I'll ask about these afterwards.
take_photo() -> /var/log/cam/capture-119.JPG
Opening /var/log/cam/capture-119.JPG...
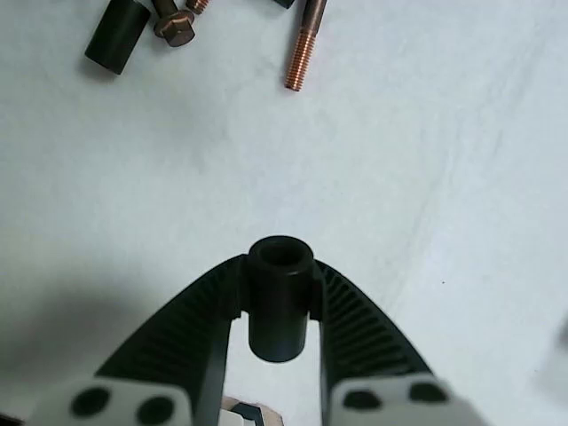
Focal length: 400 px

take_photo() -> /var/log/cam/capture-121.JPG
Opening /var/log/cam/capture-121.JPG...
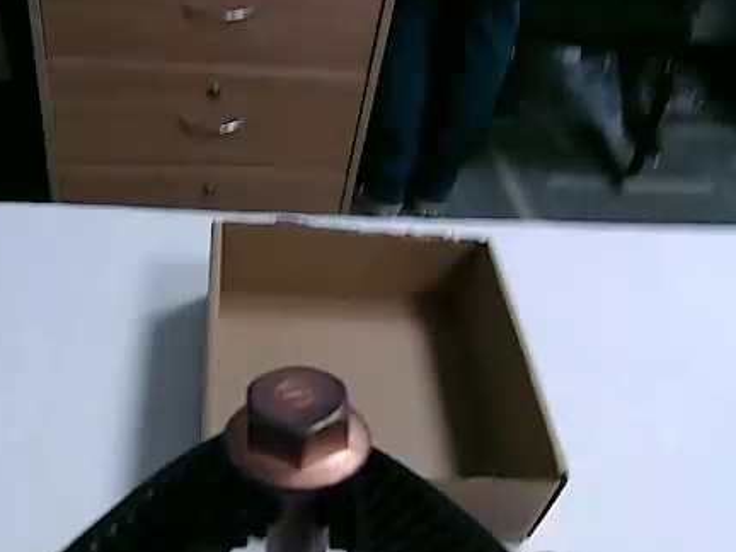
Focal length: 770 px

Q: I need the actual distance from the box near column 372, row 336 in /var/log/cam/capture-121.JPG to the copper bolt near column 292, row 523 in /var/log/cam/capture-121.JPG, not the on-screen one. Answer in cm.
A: 30.9 centimetres
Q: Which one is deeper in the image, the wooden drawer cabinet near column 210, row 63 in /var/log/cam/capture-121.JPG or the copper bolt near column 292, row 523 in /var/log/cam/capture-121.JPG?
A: the wooden drawer cabinet
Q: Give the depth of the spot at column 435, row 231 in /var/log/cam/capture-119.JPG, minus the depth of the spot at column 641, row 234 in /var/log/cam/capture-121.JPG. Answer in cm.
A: -31.6 centimetres
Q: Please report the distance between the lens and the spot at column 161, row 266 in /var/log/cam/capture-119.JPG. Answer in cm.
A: 22.0 centimetres
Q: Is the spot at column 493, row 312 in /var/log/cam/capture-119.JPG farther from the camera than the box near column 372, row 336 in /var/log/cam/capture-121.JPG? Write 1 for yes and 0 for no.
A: 0
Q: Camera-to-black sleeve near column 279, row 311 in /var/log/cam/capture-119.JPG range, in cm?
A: 13.1 centimetres
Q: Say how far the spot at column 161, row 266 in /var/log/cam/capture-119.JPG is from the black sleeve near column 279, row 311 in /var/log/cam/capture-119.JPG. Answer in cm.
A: 11.1 centimetres
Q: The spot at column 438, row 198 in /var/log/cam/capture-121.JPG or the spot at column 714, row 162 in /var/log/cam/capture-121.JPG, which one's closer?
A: the spot at column 438, row 198 in /var/log/cam/capture-121.JPG
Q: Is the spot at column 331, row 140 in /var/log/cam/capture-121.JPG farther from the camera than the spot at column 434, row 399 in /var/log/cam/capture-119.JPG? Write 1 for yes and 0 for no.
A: 1
